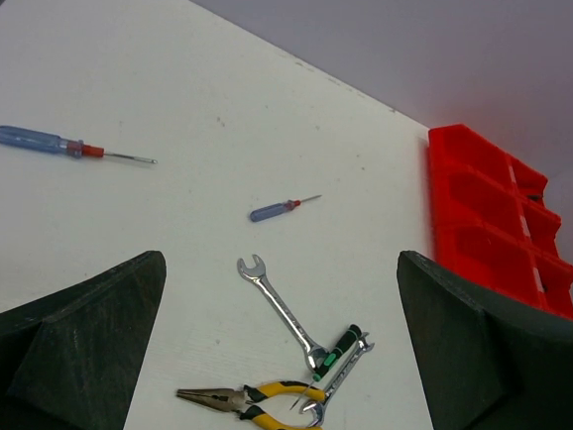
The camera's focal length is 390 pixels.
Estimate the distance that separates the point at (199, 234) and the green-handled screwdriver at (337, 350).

0.221 meters

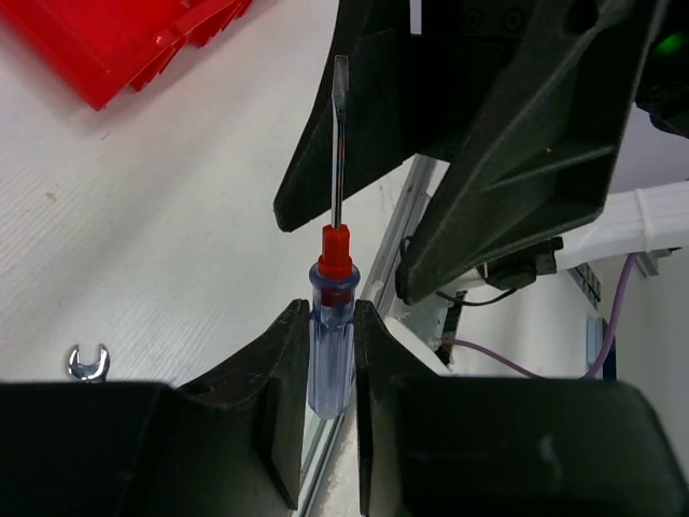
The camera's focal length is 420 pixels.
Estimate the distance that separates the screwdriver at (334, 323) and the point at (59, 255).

0.228 meters

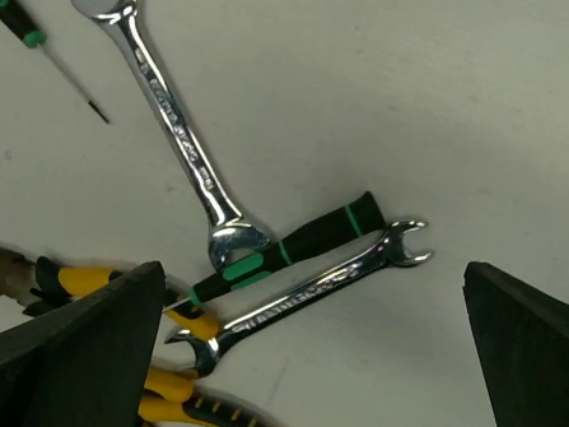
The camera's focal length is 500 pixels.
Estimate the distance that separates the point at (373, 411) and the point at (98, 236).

0.163 meters

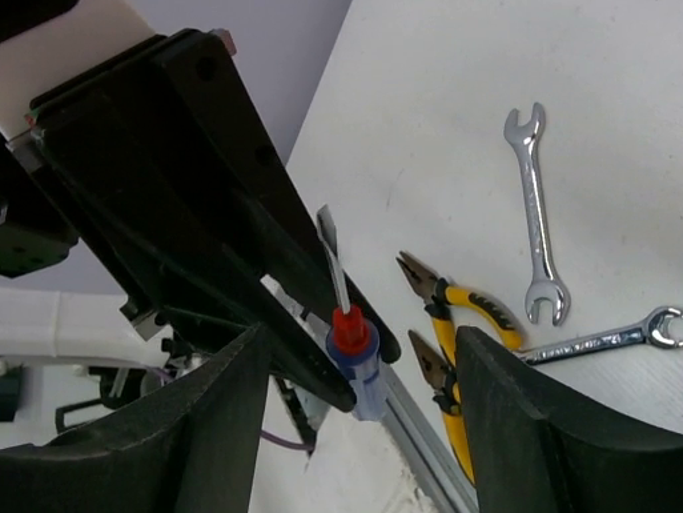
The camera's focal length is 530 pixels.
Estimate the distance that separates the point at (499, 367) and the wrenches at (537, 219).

0.291 meters

